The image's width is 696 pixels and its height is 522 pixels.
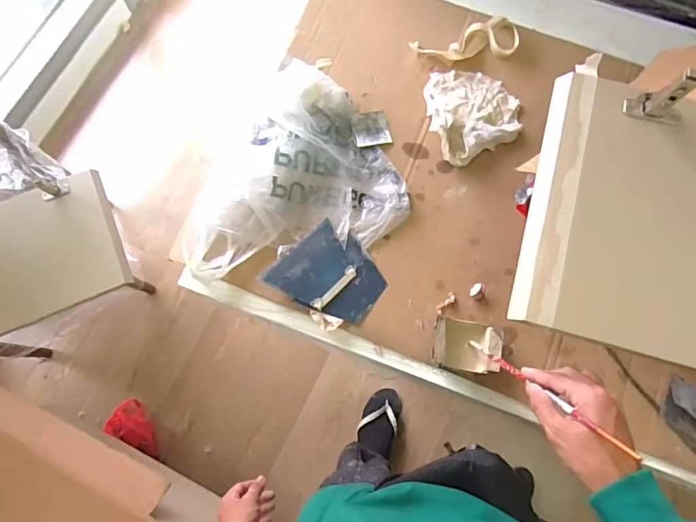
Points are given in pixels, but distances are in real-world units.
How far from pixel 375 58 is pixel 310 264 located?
39.1cm

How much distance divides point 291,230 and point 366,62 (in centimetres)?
33.3

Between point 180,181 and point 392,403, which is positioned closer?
point 392,403

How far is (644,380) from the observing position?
0.663 metres

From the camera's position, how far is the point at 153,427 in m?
1.370

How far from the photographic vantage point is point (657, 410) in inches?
25.55

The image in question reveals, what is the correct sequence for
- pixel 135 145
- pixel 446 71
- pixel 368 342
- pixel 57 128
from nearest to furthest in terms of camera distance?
pixel 368 342, pixel 446 71, pixel 57 128, pixel 135 145

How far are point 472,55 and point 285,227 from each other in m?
0.446

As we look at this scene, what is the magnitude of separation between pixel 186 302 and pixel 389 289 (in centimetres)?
96.9

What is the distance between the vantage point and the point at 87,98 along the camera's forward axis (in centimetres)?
173.6

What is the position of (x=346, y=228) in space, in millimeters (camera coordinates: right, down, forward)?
(-2, -51, 715)

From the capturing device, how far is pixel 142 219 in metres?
1.612

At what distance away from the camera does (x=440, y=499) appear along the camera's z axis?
1.665 feet

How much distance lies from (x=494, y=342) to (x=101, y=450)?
79.3 cm

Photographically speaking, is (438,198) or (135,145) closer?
(438,198)

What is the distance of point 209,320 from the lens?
145.9 centimetres

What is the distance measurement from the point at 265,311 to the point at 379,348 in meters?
0.181

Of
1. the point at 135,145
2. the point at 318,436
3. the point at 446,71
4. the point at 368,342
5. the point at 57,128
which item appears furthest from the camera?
the point at 135,145

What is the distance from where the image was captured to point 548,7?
2.675ft

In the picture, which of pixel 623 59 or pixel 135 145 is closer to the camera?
pixel 623 59

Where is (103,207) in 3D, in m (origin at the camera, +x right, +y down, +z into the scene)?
(-0.592, -0.129, 1.095)

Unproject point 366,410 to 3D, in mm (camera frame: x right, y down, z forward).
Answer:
(57, 458, 1387)

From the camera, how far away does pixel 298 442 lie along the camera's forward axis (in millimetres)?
1366
